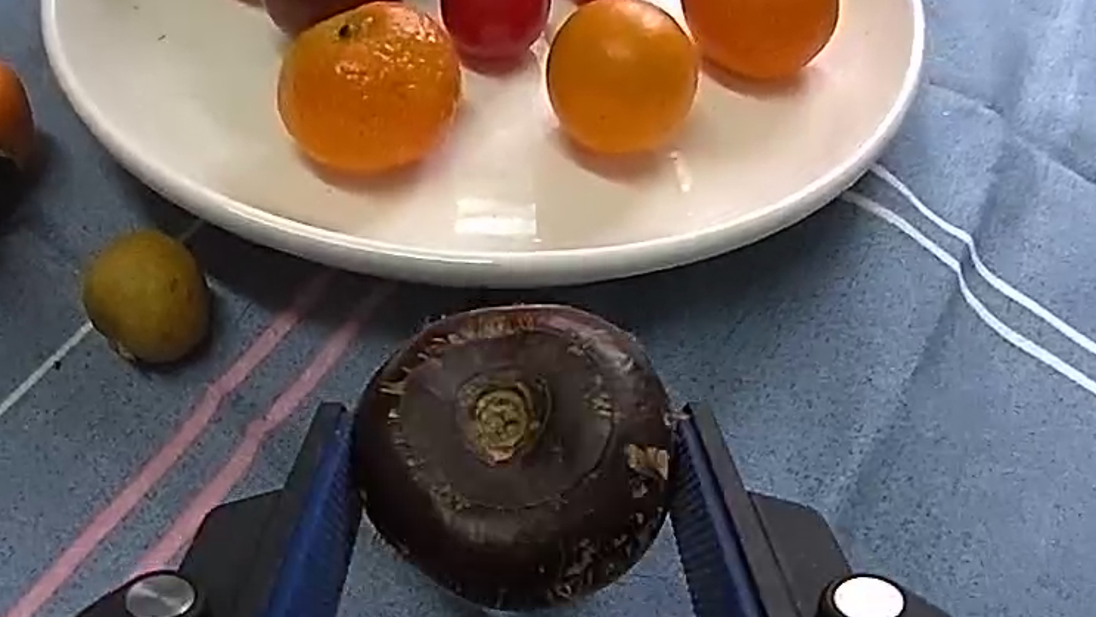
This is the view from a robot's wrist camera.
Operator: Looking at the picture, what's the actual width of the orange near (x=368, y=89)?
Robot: That'd be about 4.3 cm.
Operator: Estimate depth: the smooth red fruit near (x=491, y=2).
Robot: About 23.5 cm.
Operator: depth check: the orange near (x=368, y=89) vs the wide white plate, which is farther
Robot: The wide white plate, by depth.
